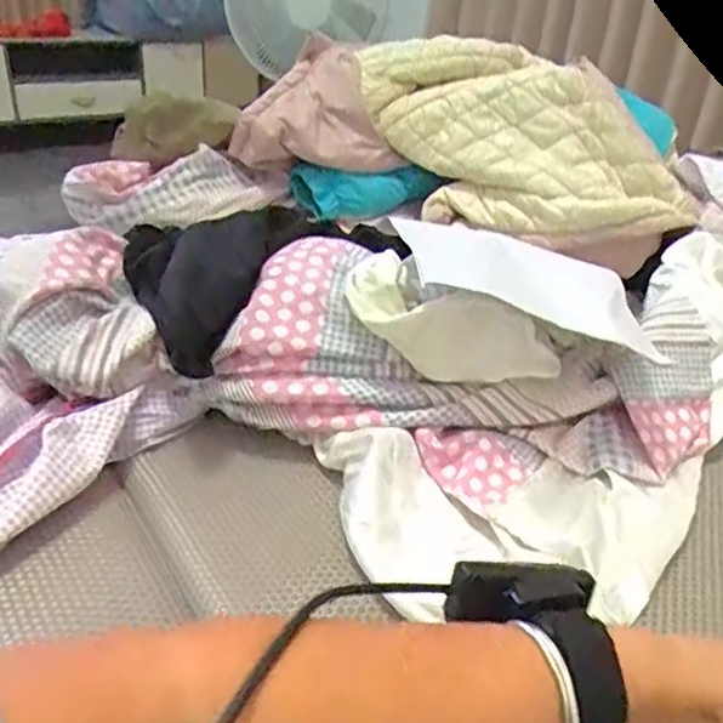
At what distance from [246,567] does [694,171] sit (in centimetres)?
64.4

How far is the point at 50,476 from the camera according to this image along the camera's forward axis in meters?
0.450

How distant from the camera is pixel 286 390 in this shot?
52.0 centimetres

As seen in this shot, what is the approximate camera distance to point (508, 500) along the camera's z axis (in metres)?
0.479

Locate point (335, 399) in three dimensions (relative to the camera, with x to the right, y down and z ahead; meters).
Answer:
(-0.019, 0.028, 0.520)

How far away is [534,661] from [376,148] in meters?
0.633

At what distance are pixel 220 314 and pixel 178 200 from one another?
243 mm

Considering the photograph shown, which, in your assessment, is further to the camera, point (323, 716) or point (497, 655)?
point (497, 655)

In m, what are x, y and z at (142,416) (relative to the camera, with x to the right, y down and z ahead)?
(-0.163, 0.041, 0.534)

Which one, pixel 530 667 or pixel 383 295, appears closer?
pixel 530 667

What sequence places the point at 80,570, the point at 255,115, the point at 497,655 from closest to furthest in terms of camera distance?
the point at 497,655
the point at 80,570
the point at 255,115

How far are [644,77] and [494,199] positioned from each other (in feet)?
3.777

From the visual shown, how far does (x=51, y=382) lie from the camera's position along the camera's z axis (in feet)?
1.729

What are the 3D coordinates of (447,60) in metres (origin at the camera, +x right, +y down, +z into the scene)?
(0.092, -0.323, 0.768)

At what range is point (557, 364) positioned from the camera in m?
0.534

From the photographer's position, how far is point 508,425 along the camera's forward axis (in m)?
0.546

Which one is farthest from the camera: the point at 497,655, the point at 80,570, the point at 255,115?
the point at 255,115

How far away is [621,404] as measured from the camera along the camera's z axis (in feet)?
1.877

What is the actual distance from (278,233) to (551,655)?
0.387 metres

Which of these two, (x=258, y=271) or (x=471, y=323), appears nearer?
(x=471, y=323)

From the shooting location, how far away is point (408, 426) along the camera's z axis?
52.1 cm

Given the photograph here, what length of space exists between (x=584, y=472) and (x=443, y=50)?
0.478m

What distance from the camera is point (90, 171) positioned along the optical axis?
27.65 inches
